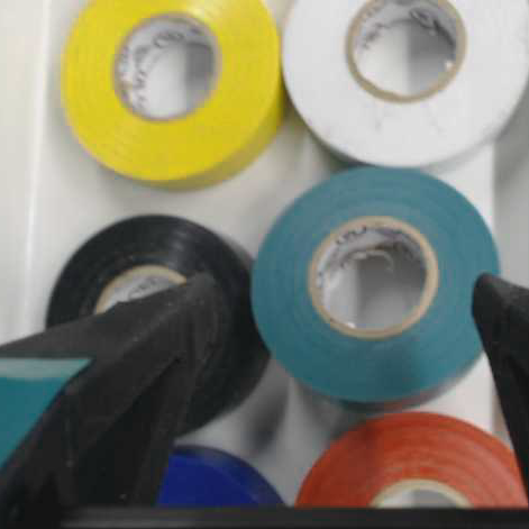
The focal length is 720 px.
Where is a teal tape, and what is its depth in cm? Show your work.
Position in the image: (375, 361)
Edges: (348, 401), (397, 169)
Apparent size = √((397 - 348)² + (401 - 169)²) = 237 px
True size ≈ 6.9 cm
Distance = focal length · true size / apparent size = 720 · 6.9 / 237 = 21.0 cm
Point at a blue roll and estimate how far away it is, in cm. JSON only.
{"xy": [212, 484], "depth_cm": 21.2}
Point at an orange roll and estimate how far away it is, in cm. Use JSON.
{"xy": [420, 462], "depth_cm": 20.2}
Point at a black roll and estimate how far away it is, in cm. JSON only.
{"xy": [118, 253], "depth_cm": 22.1}
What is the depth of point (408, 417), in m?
0.206
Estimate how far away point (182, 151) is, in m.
0.223
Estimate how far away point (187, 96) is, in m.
0.240
